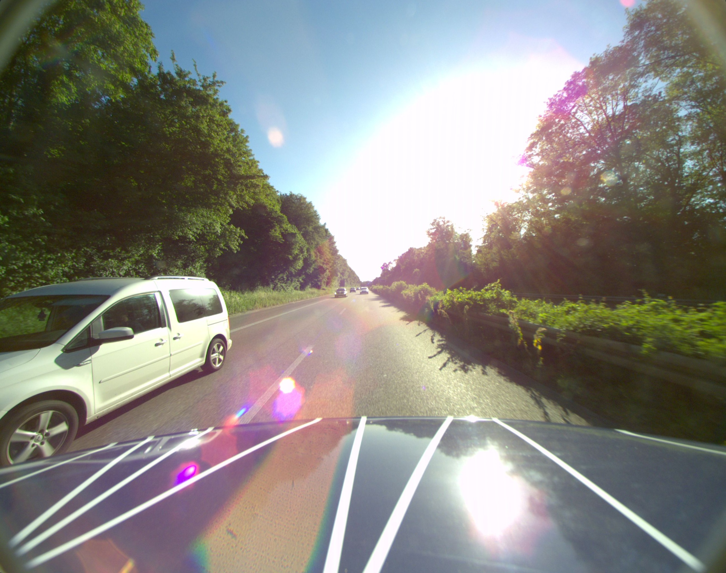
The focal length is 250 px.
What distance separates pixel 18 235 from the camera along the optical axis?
8.83m

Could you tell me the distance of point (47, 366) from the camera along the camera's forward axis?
2436 mm

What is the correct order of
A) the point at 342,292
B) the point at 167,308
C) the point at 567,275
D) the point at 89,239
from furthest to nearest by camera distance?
the point at 342,292 > the point at 567,275 > the point at 89,239 > the point at 167,308

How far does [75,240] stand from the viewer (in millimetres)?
10521

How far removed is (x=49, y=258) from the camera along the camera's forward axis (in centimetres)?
962

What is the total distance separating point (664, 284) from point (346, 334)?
21193mm

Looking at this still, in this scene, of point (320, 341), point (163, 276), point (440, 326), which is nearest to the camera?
point (320, 341)

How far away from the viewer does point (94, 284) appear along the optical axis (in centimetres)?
1092

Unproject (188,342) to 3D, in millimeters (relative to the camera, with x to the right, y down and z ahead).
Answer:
(-2881, 872, 4167)

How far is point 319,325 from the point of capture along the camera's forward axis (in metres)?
11.2

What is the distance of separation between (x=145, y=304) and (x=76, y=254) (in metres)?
11.5

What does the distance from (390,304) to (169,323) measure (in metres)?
19.3

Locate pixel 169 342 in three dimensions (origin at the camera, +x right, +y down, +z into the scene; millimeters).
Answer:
(-2882, 787, 3766)

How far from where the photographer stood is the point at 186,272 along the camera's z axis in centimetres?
1701

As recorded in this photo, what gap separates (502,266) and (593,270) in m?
14.4

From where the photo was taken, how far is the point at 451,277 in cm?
5743

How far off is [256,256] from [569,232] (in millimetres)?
29859

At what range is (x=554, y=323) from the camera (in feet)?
16.2

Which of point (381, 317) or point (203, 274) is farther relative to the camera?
point (203, 274)

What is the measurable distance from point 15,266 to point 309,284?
146ft

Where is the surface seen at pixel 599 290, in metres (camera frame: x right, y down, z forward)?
(18.86, 0.07, 20.49)

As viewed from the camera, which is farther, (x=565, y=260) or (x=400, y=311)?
(x=565, y=260)
